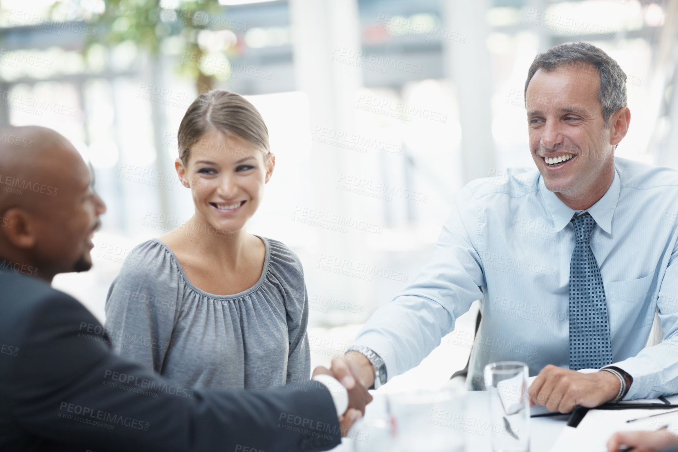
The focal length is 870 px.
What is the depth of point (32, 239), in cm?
111.7
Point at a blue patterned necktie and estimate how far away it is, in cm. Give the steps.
Position in the image: (587, 304)
Endpoints: (581, 214), (591, 368)
Size in the image = √((591 − 581)² + (368 − 214)²) = 154 px
Physical size ≈ 28.1 cm
Depth = focal length × physical size ÷ size in the image = 870 × 28.1 ÷ 154 = 158.7 cm
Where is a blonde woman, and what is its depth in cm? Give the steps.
Position in the image: (215, 267)
Endpoints: (210, 387), (222, 90)
Size in the image = √((222 − 210)² + (387 − 90)²) = 297 px
Physical size ≈ 53.9 cm
Depth = focal length × physical size ÷ size in the image = 870 × 53.9 ÷ 297 = 157.9 cm
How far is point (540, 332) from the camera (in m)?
1.631
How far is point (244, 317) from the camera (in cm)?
156.6
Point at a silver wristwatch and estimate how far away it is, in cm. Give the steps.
Position in the image: (374, 363)
Endpoints: (361, 345), (384, 383)
Size in the image = √((384 − 361)² + (383 − 345)²) = 44 px
Physical size ≈ 7.3 cm
Depth = focal length × physical size ÷ size in the image = 870 × 7.3 ÷ 44 = 144.3 cm
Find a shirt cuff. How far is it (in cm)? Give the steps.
Position in the image: (335, 391)
Endpoints: (322, 373), (346, 408)
Size in the image = √((346 − 322)² + (408 − 373)²) = 42 px
Physical size ≈ 6.3 cm
Depth = focal length × physical size ÷ size in the image = 870 × 6.3 ÷ 42 = 130.5 cm
